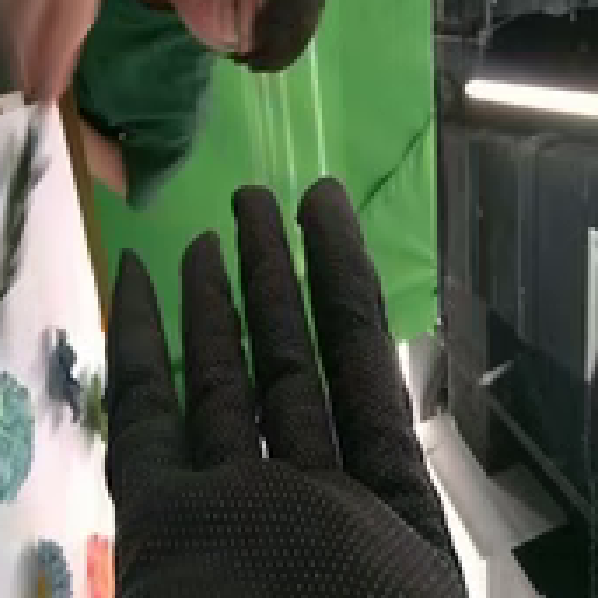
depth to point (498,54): 2.73 metres
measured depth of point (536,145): 2.52 metres
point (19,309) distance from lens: 0.28 metres
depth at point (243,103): 1.40 metres
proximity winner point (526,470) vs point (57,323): point (57,323)
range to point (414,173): 1.67 metres
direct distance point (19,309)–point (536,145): 2.84 metres
